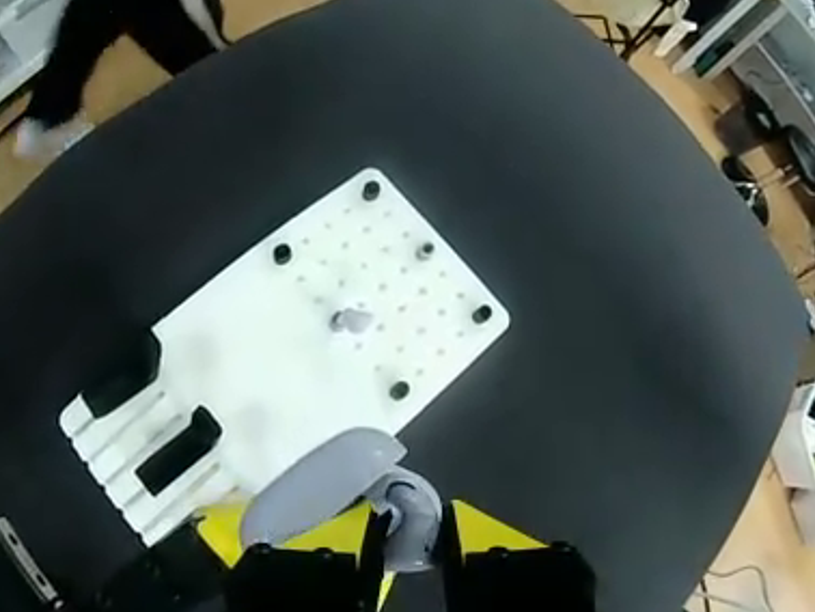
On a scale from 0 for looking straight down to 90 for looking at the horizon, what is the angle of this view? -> ~20 degrees.
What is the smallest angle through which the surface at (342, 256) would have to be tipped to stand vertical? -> ~90 degrees.
